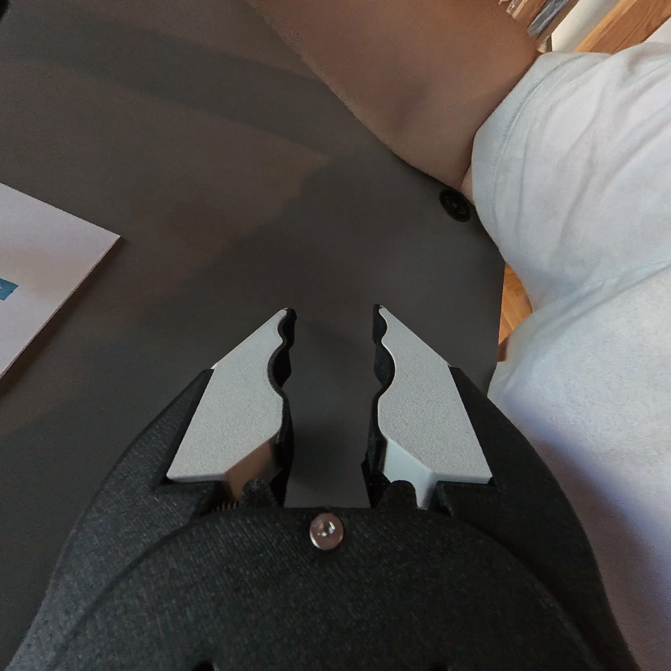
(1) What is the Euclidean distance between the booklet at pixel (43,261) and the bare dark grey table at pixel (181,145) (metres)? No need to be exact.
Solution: 0.10 m.
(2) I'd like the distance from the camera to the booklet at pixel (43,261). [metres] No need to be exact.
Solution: 0.12 m.
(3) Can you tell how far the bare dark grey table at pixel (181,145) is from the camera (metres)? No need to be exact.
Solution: 0.17 m.
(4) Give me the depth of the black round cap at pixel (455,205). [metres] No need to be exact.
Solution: 0.26 m.
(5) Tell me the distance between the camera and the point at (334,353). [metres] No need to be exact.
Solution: 0.16 m.
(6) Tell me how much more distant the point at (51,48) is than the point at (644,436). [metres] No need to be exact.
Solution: 0.04 m.
